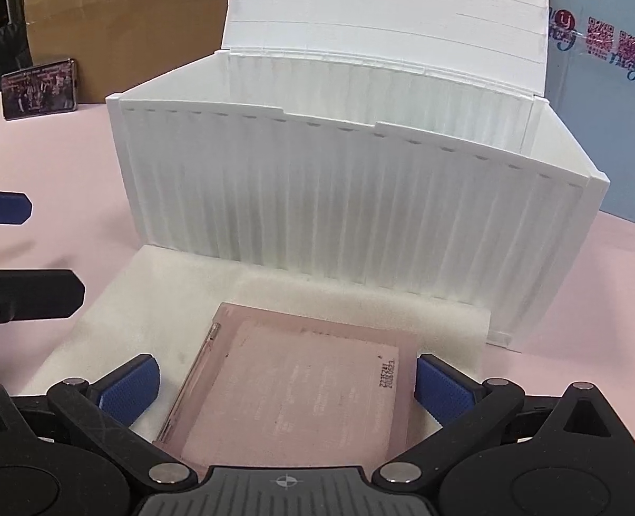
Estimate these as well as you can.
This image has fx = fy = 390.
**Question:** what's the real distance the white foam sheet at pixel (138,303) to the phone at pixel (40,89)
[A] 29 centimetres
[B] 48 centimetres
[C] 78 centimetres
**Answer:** B

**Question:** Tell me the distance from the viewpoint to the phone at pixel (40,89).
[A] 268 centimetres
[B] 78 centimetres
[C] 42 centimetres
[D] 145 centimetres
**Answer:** C

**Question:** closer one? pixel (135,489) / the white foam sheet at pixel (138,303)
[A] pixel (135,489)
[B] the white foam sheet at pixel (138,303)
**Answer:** A

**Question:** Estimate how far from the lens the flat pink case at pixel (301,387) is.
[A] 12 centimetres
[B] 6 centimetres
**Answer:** A

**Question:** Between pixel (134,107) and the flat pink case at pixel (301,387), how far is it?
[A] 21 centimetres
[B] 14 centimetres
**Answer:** B

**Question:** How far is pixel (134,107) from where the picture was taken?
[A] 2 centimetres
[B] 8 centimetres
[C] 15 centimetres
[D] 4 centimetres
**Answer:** C

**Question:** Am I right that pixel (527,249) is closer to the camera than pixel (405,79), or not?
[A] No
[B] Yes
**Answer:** B

